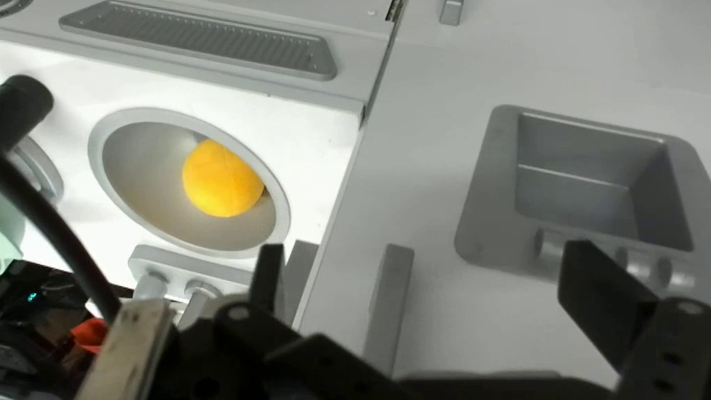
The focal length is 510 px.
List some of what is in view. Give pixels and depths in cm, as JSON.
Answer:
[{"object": "counter", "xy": [70, 129], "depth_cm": 36.9}, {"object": "sink", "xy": [487, 208], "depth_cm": 25.8}]

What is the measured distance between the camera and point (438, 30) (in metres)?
0.370

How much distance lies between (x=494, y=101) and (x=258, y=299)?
0.824ft

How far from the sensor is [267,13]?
35.4cm

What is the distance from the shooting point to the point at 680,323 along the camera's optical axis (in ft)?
0.342

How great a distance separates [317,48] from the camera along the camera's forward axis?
1.087 feet

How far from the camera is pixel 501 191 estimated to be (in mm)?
264

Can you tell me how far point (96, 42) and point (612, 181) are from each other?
1.097 ft

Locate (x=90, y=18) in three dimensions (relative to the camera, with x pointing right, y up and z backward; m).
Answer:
(-0.176, 0.121, -0.333)

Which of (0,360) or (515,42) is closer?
(515,42)

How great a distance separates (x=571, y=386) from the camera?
9.4 centimetres

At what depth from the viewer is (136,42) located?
0.319 m

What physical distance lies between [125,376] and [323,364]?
0.120 ft

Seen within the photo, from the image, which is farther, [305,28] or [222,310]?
[305,28]

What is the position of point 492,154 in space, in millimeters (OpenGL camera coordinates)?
(75, 25, -283)

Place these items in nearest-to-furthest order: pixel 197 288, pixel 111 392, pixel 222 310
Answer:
pixel 111 392
pixel 222 310
pixel 197 288

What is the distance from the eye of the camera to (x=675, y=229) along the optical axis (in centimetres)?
26.1

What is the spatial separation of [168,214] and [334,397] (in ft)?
1.264
